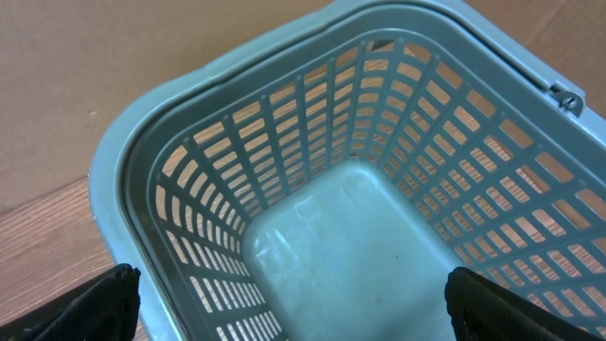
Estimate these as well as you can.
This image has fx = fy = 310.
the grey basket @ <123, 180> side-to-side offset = left by 11.0cm
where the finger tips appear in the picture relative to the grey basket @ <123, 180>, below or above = below
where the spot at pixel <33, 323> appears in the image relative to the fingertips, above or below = below
